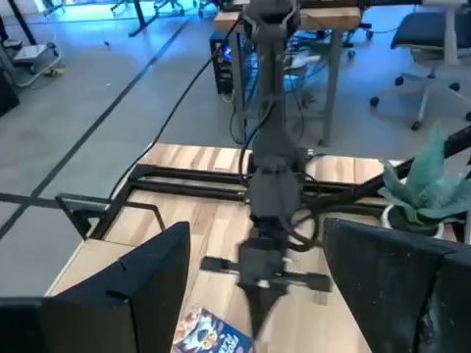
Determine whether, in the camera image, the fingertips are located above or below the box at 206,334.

above

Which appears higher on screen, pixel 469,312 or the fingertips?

the fingertips

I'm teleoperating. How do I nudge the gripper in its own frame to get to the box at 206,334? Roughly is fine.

4 centimeters left / 34 centimeters down / 29 centimeters forward

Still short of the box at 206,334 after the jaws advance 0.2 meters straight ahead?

yes

